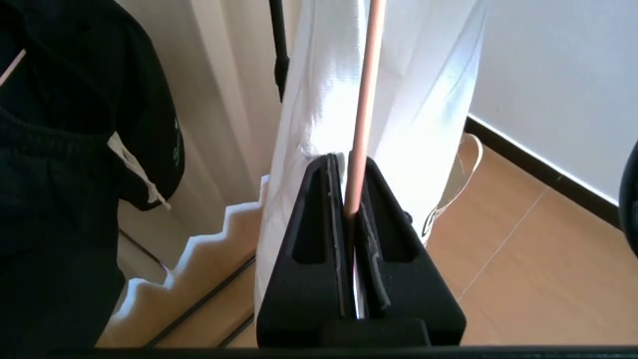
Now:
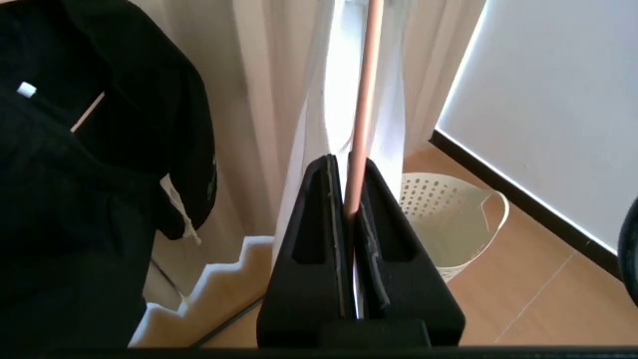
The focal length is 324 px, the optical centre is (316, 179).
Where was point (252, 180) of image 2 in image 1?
[223, 146]
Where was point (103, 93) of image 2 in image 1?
[23, 50]
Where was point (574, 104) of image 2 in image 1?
[543, 39]
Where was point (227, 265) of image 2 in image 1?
[212, 236]
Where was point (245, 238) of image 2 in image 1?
[227, 208]
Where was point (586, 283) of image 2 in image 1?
[557, 216]
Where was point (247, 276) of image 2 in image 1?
[233, 244]
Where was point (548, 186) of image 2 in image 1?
[520, 126]
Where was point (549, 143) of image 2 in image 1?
[520, 82]
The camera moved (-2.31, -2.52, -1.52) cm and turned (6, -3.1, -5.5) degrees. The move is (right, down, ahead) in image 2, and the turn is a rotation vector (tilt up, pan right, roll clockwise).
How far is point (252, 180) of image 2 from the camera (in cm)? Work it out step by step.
Same point in image 1: (223, 146)
Lens distortion: small
With the camera's turn undone = (223, 146) rotated by (-6, 3.1, 5.5) degrees = (244, 172)
Disparity in x = 244 − 252 = -8 px, too small to triangulate
Depth by eye ≈ 101.6 cm
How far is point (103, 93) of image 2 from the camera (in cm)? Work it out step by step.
Same point in image 1: (23, 50)
Lens distortion: small
With the camera's turn undone = (23, 50) rotated by (-6, 3.1, 5.5) degrees = (74, 68)
Disparity in x = 74 − 103 = -29 px
Pixels from centre = 74 − 316 = -242 px
Depth = (focal length × move right − pixels from centre × move ahead) / disparity = (324 × (-2.31) − (-242) × (-1.52)) / (-29) = (-748.44 − 367.84) / (-29) = -1116.28 / (-29) = 38.5 cm
